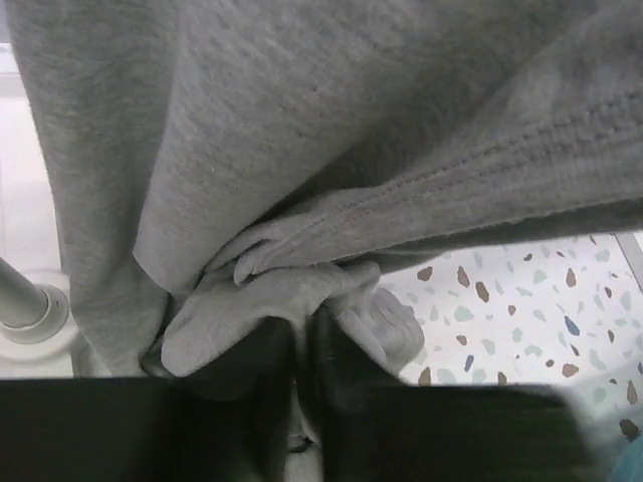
Question: How far does point (449, 255) sit from point (248, 151) (mm)?
Answer: About 320 mm.

Question: Quick sanity check: point (245, 358) more than 160 mm out from the camera?
Answer: No.

Question: Is point (248, 151) more than 50 mm from where the picture was taken?
Answer: Yes.

Question: how far is it point (245, 358) to point (571, 287)
Give it in mm.
Answer: About 416 mm.

Question: Please report the distance between the lens and point (449, 255). Give it in mm.
Answer: About 372 mm.

